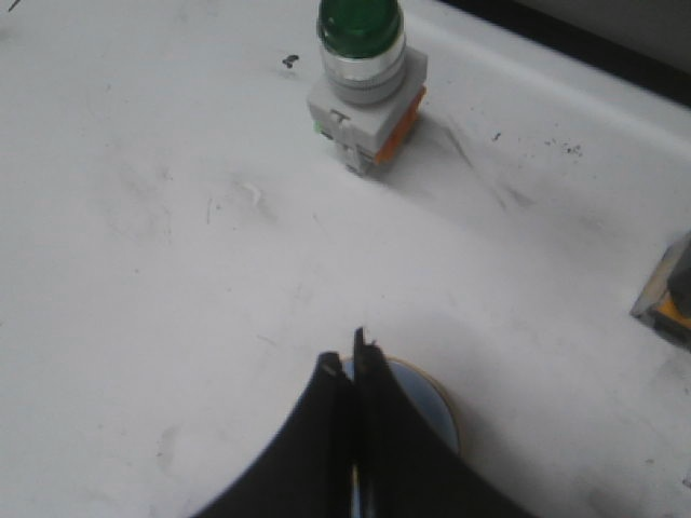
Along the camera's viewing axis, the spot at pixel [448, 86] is 24 centimetres out.
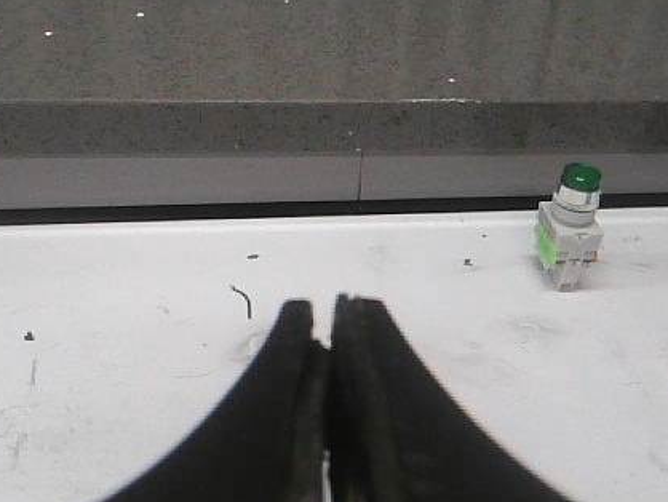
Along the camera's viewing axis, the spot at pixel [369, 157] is 55 centimetres out.
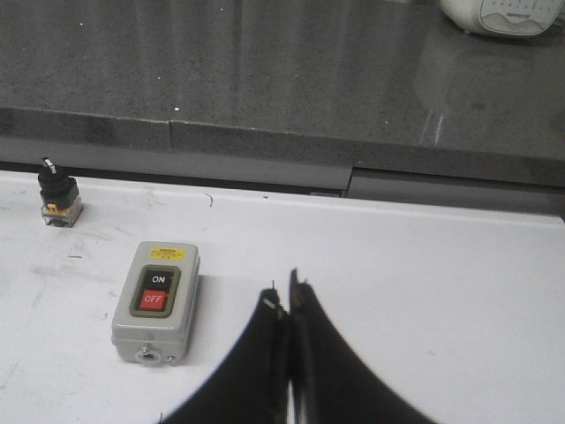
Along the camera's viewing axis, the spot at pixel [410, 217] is 56 centimetres out.
